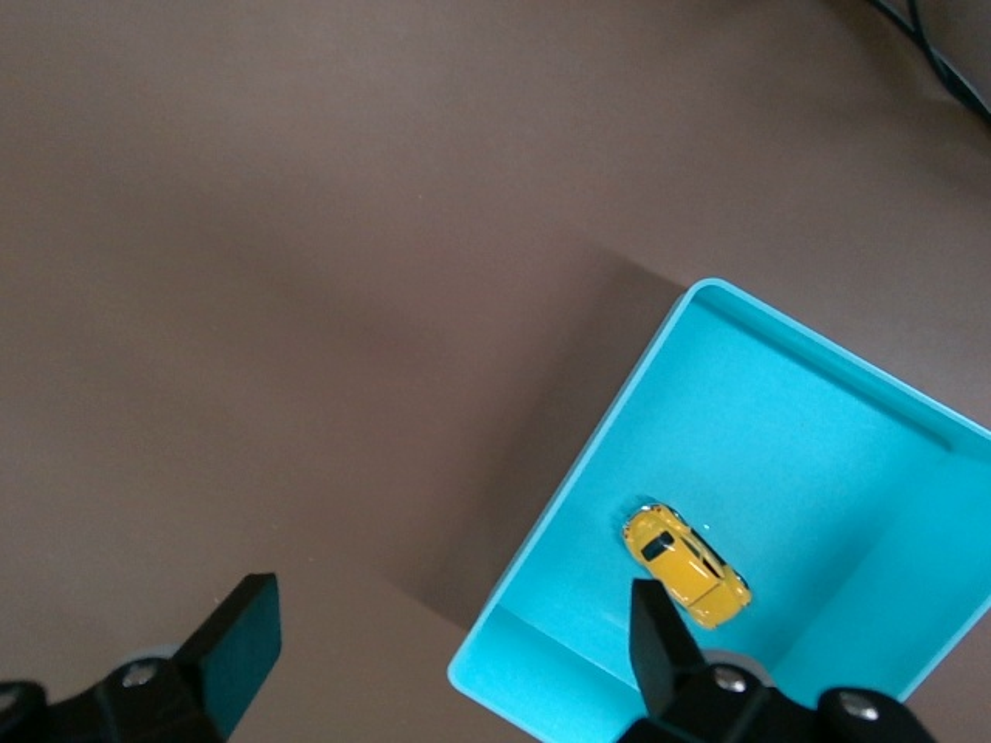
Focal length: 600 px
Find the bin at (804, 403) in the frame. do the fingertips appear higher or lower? lower
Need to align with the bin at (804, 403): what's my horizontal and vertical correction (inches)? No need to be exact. right by 9, up by 0
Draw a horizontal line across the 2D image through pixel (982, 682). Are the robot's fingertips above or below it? above
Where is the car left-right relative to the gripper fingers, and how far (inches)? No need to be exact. right by 6
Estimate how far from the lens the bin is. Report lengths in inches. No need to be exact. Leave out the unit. 17
